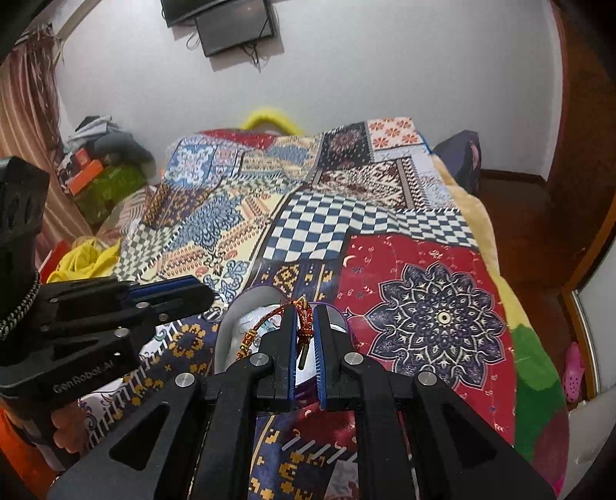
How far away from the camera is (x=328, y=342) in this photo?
0.089 metres

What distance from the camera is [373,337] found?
6.41 inches

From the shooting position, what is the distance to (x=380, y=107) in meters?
1.065

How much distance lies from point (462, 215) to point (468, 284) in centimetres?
15.3

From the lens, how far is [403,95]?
98.8cm

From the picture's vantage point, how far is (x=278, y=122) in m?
1.184

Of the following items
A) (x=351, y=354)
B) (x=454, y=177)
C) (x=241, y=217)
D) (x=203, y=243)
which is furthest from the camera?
(x=454, y=177)

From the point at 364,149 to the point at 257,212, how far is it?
0.364 m

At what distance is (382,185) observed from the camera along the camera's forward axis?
0.424 m

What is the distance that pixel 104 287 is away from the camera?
0.117 meters

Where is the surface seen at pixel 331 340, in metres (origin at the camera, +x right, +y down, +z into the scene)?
(0.012, 0.034, 0.091)

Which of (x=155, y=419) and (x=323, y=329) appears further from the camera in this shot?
(x=323, y=329)

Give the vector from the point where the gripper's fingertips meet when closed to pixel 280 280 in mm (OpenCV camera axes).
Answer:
(-21, -11, 103)

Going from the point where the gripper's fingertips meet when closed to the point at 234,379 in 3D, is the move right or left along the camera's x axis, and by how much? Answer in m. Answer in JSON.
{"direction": "left", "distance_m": 0.022}

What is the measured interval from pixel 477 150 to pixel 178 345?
1.388 meters

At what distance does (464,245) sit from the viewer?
0.723ft

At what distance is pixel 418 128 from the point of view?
111.1 centimetres

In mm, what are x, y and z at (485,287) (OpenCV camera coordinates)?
(168, 30, 168)

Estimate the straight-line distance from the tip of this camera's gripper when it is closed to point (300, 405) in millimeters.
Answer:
66

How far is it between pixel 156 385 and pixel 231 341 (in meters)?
0.096

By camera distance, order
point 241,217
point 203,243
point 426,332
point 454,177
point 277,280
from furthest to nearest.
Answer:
point 454,177 > point 241,217 > point 203,243 > point 277,280 > point 426,332

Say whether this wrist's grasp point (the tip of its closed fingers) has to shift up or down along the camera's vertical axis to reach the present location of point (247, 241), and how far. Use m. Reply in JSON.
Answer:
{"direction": "up", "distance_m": 0.052}

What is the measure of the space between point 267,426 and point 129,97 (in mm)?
1869

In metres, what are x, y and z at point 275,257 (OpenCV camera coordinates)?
(-0.027, 0.003, 0.256)

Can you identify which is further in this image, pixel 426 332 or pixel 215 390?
pixel 426 332

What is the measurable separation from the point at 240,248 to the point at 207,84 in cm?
131.8

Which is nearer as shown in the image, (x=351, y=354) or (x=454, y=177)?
(x=351, y=354)
